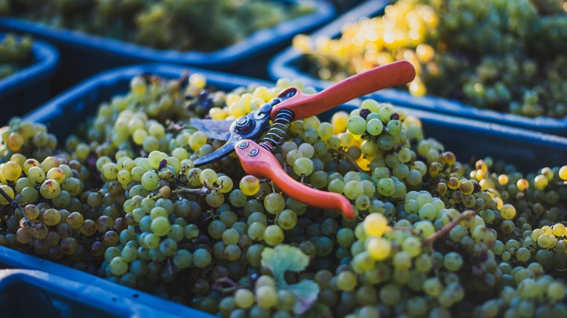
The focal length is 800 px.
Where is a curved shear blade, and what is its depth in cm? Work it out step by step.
Position in the image: (219, 152)
Edge pixels: (195, 166), (241, 137)
Apparent span = sqrt((241 - 195)^2 + (166 - 137)^2) = 54 px
True span: about 4.4 cm
Depth = focal length * true span / apparent span = 800 * 4.4 / 54 = 65.2 cm
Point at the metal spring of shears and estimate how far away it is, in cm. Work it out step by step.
Position in the image: (278, 131)
Edge pixels: (267, 149), (289, 110)
Apparent span = sqrt((289 - 267)^2 + (149 - 110)^2) = 45 px
True span: about 3.6 cm
Depth = focal length * true span / apparent span = 800 * 3.6 / 45 = 64.0 cm
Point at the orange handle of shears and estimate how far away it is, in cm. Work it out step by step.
Position in the image: (345, 89)
Edge pixels: (271, 114), (413, 67)
Apparent span = sqrt((413 - 271)^2 + (114 - 67)^2) = 150 px
True span: about 12.3 cm
Depth = focal length * true span / apparent span = 800 * 12.3 / 150 = 65.6 cm
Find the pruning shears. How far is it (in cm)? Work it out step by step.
Position in the image: (279, 131)
Edge pixels: (196, 165), (414, 70)
Apparent span = sqrt((414 - 196)^2 + (165 - 70)^2) = 238 px
True span: about 19.4 cm
Depth = focal length * true span / apparent span = 800 * 19.4 / 238 = 65.2 cm
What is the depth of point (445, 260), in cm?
55.7
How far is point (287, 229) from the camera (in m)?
0.590
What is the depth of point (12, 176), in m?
0.664
